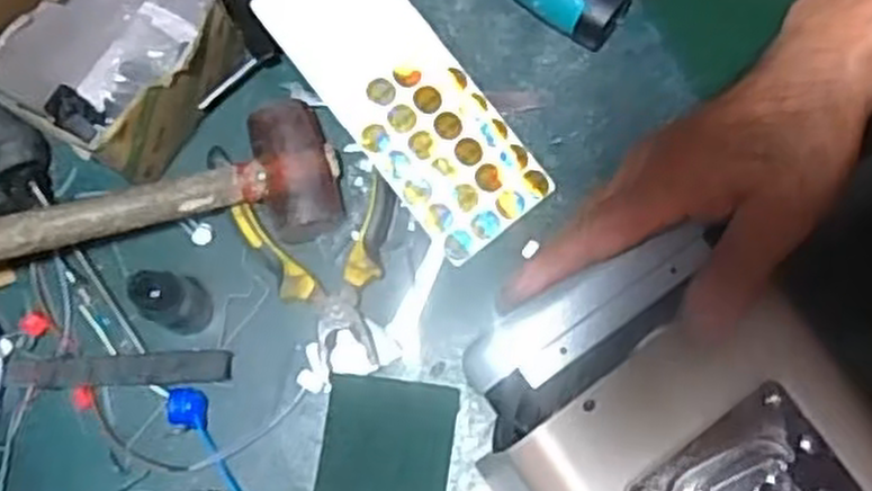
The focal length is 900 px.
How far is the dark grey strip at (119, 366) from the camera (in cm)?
61.7
